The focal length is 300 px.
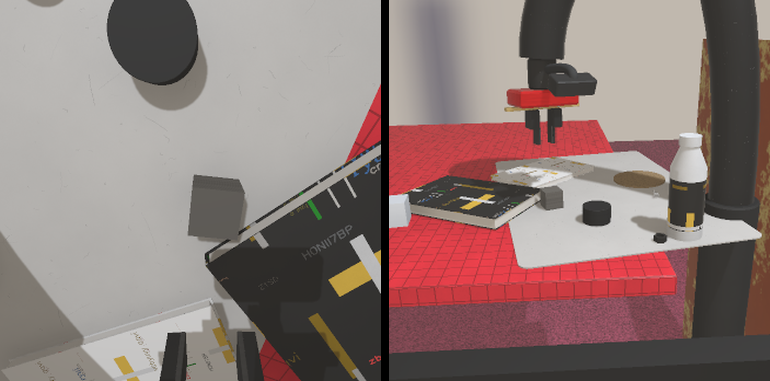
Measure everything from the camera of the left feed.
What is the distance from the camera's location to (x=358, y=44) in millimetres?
175

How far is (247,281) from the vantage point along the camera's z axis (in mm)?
203

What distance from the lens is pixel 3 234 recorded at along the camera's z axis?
220 mm

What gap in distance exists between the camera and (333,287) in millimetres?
201

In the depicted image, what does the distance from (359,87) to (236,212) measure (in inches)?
4.29

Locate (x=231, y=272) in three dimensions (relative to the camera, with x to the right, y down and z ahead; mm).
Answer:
(29, 57, 201)

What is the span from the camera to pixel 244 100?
0.186 meters

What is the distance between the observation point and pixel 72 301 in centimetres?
23.5

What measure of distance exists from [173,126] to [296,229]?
0.341 ft

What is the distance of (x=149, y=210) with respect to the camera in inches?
8.27

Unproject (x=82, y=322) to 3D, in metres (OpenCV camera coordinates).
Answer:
(-0.087, 0.108, 0.240)

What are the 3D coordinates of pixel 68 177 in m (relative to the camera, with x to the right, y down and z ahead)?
(-0.081, -0.008, 0.206)

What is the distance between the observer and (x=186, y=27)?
153mm

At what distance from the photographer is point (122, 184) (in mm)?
205
